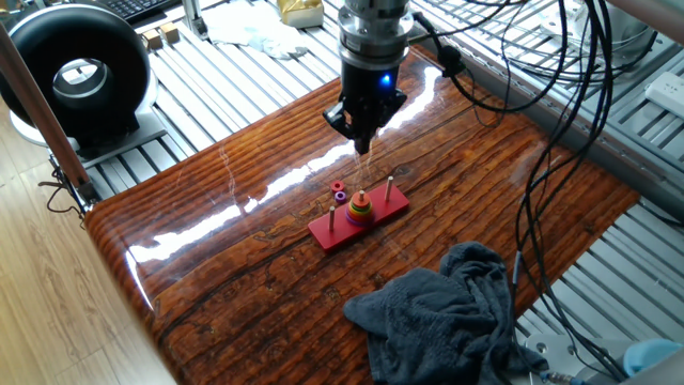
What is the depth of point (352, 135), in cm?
68.6
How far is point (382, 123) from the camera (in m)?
0.703
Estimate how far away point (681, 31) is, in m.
0.355
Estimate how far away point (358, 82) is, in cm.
61.0
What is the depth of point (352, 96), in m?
0.636
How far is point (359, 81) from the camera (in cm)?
60.8
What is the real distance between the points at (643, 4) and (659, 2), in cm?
1.3
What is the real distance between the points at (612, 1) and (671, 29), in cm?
5.4
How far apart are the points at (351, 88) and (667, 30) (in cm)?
34.4
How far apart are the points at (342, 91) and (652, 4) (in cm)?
36.1
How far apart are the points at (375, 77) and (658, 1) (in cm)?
30.8
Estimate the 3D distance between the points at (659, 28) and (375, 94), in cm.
31.6
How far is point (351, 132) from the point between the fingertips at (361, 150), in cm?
6.6
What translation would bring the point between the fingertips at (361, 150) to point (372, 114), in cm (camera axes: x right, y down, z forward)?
1.2, -4.4, -5.8
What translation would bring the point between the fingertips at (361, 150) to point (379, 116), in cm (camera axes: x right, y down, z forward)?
2.3, -4.2, -6.1
